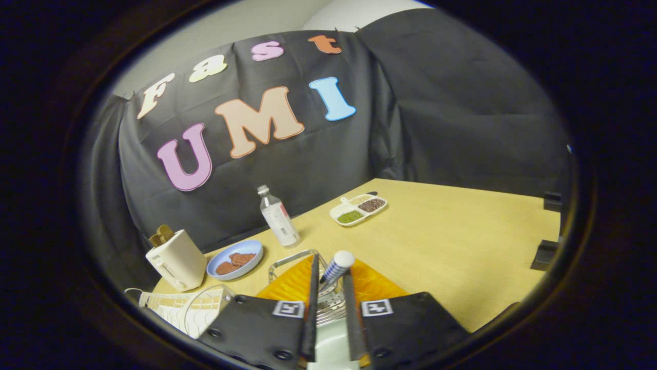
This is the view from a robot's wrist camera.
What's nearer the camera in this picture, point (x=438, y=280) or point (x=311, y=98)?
point (x=438, y=280)
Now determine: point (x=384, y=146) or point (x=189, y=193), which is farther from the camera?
point (x=384, y=146)
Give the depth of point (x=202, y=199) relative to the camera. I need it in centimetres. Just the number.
61.2
